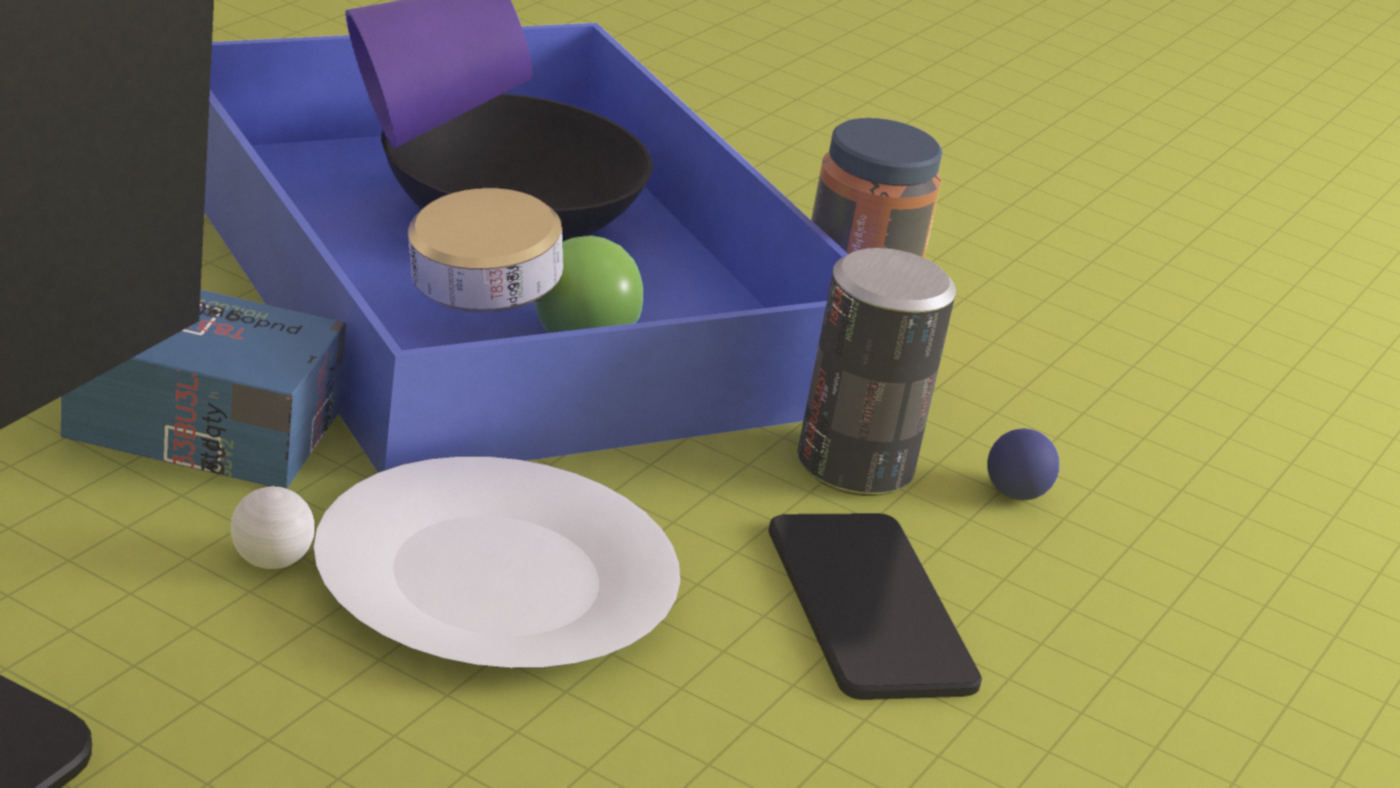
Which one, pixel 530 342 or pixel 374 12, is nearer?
pixel 530 342

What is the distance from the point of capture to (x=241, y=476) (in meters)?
1.206

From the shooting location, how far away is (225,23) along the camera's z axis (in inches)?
67.59

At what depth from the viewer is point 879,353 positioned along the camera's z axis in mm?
1234

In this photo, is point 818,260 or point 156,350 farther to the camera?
point 818,260

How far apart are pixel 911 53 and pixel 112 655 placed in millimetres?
988

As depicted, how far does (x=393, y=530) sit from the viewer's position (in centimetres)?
117.6

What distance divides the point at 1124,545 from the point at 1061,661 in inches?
4.94

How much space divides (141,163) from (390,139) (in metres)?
0.446

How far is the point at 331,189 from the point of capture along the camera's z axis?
4.930 feet

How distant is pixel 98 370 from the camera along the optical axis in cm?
104.3

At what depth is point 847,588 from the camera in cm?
118.9

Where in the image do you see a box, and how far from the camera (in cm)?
(221,393), 118.4 cm

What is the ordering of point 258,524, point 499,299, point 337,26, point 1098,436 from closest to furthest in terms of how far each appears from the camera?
1. point 258,524
2. point 499,299
3. point 1098,436
4. point 337,26

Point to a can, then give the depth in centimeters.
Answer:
(875, 371), 124.0 centimeters

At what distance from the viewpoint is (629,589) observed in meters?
1.156

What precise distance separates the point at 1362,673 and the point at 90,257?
0.663m

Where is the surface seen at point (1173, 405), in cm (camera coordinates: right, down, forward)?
(28.6, 0.7, 142.5)

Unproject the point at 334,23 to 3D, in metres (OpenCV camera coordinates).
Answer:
(-0.271, -0.275, 1.747)
